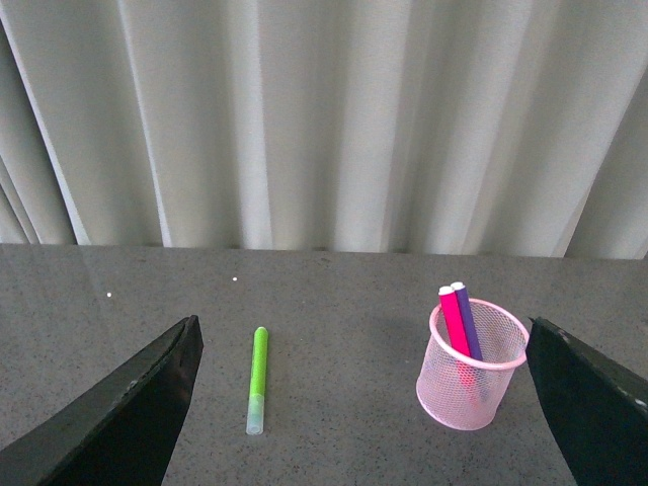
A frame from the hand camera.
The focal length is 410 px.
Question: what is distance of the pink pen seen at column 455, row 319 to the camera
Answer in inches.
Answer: 14.5 inches

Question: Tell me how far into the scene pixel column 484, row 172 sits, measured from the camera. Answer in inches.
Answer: 22.8 inches

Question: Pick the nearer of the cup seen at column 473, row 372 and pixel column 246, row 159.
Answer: The cup seen at column 473, row 372

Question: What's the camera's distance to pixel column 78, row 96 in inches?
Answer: 20.6 inches

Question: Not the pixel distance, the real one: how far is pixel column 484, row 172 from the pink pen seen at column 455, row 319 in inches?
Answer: 11.6 inches

